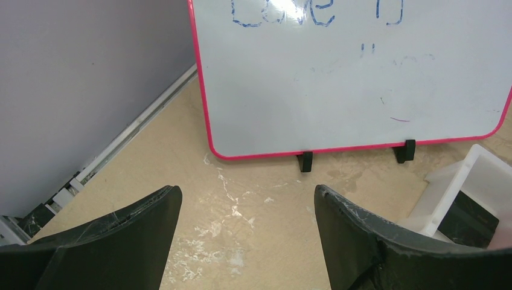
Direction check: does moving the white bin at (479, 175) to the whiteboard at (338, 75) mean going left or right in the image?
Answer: Left
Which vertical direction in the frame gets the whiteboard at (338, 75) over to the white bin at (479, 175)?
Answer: Down
